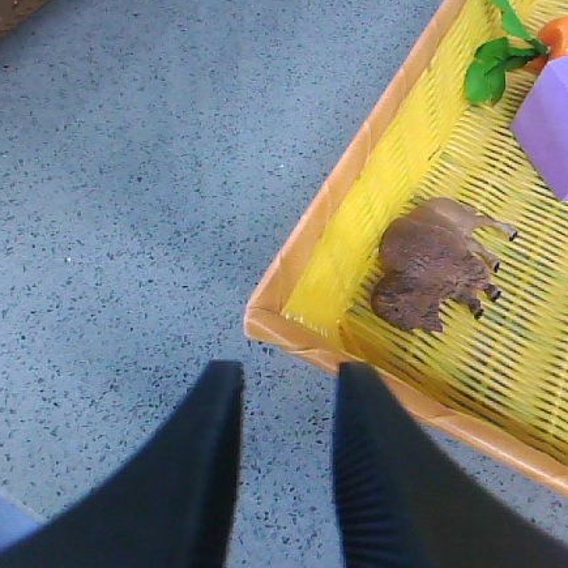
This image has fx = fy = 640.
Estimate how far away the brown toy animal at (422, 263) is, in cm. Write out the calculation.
Actual size ≈ 5.6 cm
Opposite edges: (379, 252), (491, 281)
Size in the image = √((491 - 379)² + (281 - 252)²) = 116 px
Depth = focal length × actual size / size in the image = 640 × 5.6 / 116 = 30.9 cm
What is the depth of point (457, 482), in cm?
7.7
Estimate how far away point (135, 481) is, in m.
0.07
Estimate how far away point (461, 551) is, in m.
0.06
